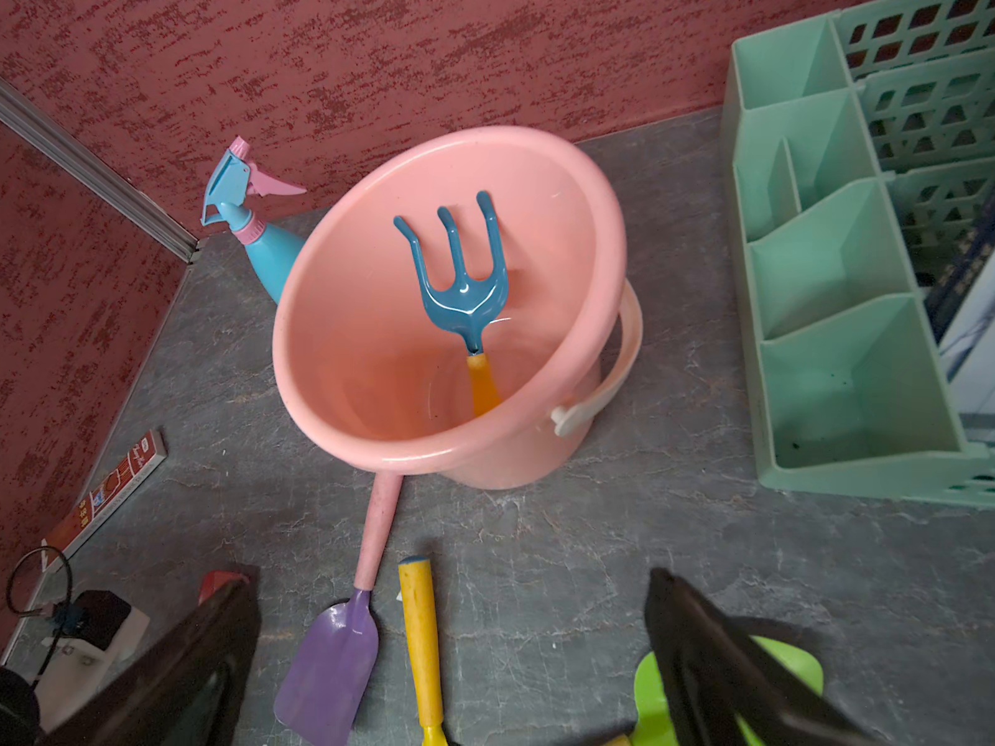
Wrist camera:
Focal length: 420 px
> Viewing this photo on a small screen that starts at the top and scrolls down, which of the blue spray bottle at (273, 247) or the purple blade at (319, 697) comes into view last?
the purple blade
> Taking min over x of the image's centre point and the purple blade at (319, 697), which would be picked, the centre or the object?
the object
